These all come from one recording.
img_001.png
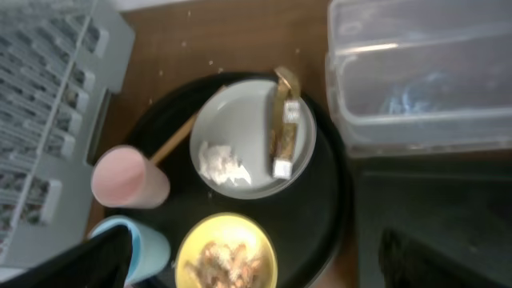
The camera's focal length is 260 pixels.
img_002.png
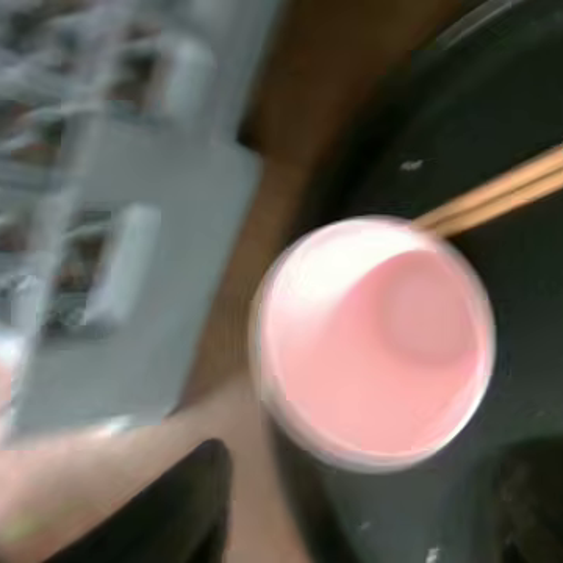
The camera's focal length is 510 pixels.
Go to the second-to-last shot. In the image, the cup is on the left.
